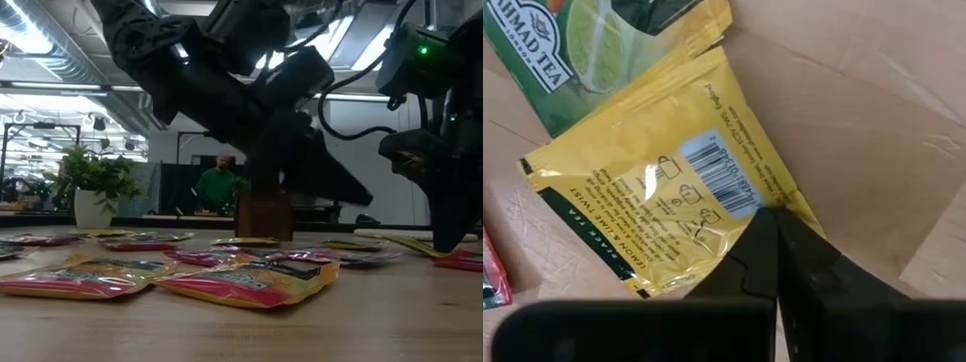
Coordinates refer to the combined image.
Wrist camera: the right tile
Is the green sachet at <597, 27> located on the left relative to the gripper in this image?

Yep.

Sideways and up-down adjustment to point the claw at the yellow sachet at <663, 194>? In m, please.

Left by 0.035 meters, then up by 0.011 meters.

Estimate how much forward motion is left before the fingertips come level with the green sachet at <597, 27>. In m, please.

About 0.013 meters.

